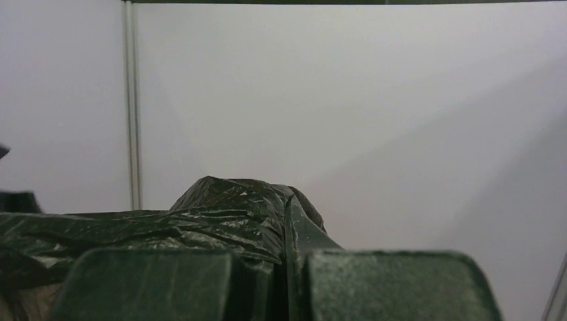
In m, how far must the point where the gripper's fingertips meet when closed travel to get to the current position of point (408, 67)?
0.60

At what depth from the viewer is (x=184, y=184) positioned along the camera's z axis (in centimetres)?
93.7

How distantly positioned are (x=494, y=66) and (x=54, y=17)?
100.4cm

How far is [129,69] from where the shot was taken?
2.943 feet

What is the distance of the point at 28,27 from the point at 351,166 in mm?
820

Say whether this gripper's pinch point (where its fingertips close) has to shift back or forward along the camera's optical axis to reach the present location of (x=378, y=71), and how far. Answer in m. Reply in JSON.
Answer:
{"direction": "forward", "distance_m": 0.508}

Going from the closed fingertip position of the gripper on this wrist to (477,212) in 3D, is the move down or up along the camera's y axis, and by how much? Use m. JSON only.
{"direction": "down", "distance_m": 0.091}

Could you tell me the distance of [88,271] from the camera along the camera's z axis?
0.107ft

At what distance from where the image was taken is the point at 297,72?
0.72 m

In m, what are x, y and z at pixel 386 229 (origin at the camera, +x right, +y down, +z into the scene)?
(0.253, 0.167, 0.731)

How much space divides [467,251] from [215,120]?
2.405ft

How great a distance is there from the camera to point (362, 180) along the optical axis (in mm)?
725

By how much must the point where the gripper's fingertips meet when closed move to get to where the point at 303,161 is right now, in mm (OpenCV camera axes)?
(48, -25, 621)

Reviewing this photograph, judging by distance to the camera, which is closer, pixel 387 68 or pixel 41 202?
pixel 387 68

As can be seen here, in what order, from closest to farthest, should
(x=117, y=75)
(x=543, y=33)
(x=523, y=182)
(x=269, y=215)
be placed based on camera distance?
(x=269, y=215) → (x=543, y=33) → (x=523, y=182) → (x=117, y=75)

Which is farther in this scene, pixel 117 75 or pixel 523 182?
pixel 117 75

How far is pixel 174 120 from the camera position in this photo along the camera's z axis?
891 millimetres

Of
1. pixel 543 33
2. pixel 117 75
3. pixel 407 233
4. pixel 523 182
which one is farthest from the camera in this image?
pixel 117 75

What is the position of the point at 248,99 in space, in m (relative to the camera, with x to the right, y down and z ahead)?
(-0.103, -0.174, 0.788)

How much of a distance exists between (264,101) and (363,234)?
1.432ft

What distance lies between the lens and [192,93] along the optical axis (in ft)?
2.78

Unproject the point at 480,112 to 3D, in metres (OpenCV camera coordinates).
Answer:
(0.409, -0.109, 0.603)

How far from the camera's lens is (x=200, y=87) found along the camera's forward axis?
0.83 metres

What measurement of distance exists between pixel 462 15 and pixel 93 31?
2.982 feet

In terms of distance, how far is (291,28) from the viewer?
704 millimetres

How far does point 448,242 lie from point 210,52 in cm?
78.3

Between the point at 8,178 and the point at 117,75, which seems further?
the point at 117,75
